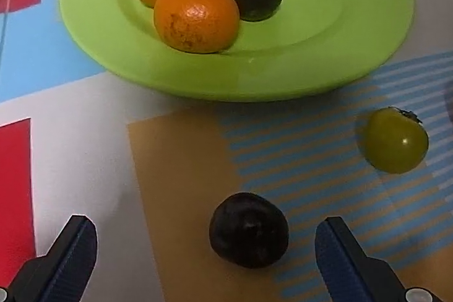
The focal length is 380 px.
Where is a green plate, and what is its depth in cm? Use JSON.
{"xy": [342, 17], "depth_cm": 19.8}
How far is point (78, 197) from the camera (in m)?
0.15
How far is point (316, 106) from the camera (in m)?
0.17
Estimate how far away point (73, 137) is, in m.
0.17
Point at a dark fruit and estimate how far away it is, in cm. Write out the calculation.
Pixel: (249, 229)
Endpoints: (235, 264), (264, 198)
Span in pixels = √((264 − 235)² + (264 − 198)²) = 72 px
Actual span ≈ 2.5 cm
Depth = focal length × actual span ÷ span in pixels = 380 × 2.5 ÷ 72 = 13.2 cm
